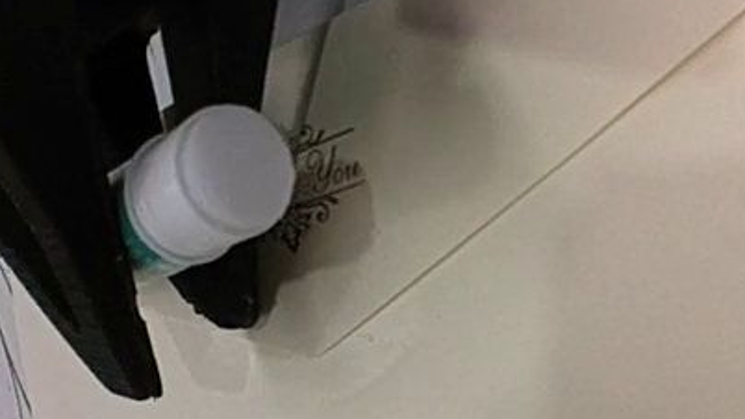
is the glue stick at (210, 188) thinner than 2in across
Yes

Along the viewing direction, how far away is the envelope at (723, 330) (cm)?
8.3

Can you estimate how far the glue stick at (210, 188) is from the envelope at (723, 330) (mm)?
72

